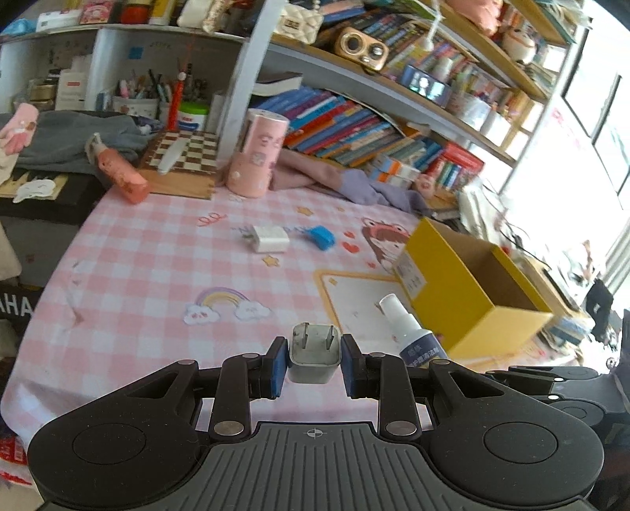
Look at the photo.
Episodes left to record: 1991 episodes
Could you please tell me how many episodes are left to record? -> 1991 episodes
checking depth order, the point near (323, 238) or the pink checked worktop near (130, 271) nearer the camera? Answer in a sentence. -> Pretty sure it's the pink checked worktop.
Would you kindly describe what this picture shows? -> A black gripper holds a pale plug adapter near a table with a pink checked cloth, on which sit a yellow box, a white-capped bottle and other small items, with crowded bookshelves behind.
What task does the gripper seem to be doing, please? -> Picking up or moving a plug adapter
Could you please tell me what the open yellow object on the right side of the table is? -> A cardboard box
